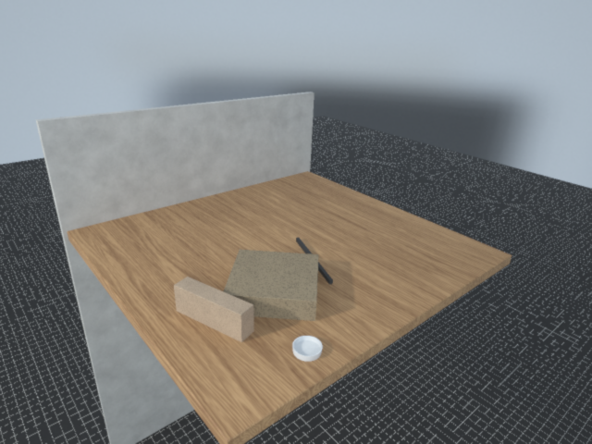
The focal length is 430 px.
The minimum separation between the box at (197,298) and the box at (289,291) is 0.7 centimetres.
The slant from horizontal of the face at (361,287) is 0 degrees.
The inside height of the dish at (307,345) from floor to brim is 0.9 centimetres.
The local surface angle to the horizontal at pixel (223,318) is 90 degrees.
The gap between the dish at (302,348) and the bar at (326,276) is 19.8 centimetres.
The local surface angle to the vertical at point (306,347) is 90 degrees.
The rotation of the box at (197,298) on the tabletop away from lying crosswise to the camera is 31 degrees.
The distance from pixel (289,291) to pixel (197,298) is 18.3 centimetres.
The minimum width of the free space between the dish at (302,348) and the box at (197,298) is 8.6 centimetres.
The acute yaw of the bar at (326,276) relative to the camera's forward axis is 22 degrees.
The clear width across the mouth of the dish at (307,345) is 5.1 centimetres.
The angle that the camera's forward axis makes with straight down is 64 degrees.
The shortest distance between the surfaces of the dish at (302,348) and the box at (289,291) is 5.9 centimetres.
